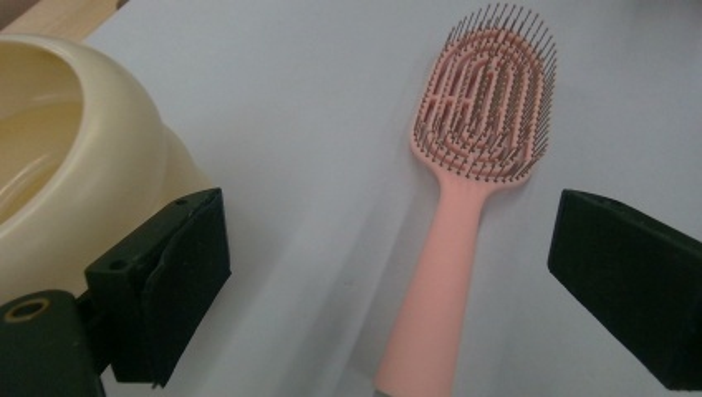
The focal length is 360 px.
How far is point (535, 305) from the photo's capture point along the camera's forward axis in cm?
17.2

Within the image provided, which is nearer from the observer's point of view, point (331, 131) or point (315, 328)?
point (315, 328)

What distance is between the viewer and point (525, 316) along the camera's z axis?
0.17 meters

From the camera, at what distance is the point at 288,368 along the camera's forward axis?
6.34 inches

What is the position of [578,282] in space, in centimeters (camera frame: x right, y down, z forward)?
(5.3, 2.0, 8.3)

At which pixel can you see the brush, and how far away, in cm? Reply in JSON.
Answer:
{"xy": [464, 205], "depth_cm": 17.1}

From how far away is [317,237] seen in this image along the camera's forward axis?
0.617ft

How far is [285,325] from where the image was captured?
16.9 centimetres

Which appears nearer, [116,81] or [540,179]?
[116,81]

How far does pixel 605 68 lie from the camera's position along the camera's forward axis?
0.24 m

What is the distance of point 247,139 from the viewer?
0.709 ft

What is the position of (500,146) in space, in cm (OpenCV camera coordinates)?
(8.1, -2.8, 19.2)

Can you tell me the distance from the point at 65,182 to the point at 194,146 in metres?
0.13

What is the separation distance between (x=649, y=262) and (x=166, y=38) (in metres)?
0.30

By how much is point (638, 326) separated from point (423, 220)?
0.12 meters

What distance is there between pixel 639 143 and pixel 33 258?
285 mm

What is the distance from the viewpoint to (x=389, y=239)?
187 millimetres

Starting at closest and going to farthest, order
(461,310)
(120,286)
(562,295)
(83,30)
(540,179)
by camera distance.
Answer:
(120,286) < (461,310) < (562,295) < (540,179) < (83,30)
